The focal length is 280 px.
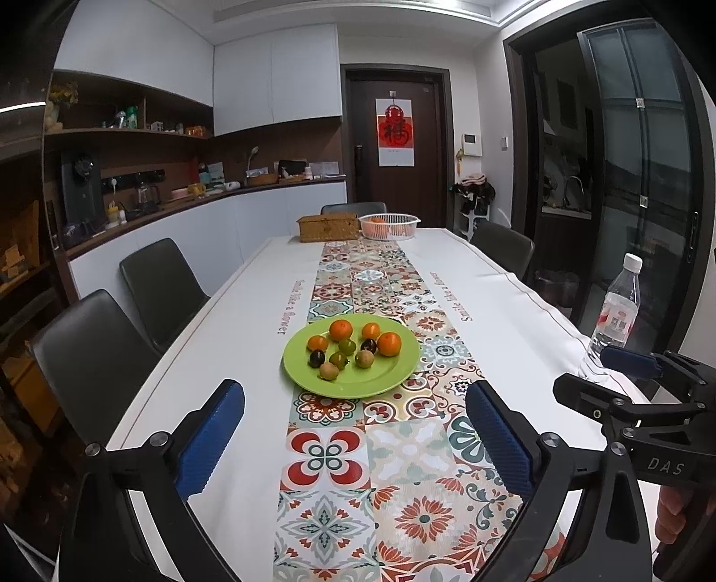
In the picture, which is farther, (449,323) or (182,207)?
(182,207)

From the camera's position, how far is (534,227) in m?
1.724

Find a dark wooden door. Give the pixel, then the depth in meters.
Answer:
(395, 139), 2.172 meters

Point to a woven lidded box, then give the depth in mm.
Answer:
[328,228], 1127 mm

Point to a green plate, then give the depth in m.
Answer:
(385, 373), 0.401 m

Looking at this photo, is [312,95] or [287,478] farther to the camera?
[312,95]

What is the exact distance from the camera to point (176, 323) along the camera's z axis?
953 mm

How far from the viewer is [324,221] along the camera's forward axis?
3.666 feet

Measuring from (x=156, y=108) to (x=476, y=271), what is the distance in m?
2.126

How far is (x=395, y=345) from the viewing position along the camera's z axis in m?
0.426

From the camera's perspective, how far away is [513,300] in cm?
59.9

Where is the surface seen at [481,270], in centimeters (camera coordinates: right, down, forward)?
(39.0, -10.5, 78.2)

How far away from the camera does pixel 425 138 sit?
85.36 inches

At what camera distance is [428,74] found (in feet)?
5.841

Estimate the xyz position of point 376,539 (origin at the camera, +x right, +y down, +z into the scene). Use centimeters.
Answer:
(2.0, 22.3, 19.0)

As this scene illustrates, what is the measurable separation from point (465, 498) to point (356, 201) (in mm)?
2433

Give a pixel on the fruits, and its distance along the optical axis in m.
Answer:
(347, 348), 0.440 m

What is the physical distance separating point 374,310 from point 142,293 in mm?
879

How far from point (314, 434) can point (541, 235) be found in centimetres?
229.9

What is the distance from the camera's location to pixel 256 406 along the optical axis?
1.176ft

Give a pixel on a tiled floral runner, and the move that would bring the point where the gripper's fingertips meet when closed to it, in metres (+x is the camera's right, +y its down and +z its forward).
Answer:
(380, 286), offset (0.065, -0.079, 0.567)

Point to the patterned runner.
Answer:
(402, 452)

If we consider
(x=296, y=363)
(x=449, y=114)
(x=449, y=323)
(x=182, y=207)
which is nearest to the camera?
(x=296, y=363)
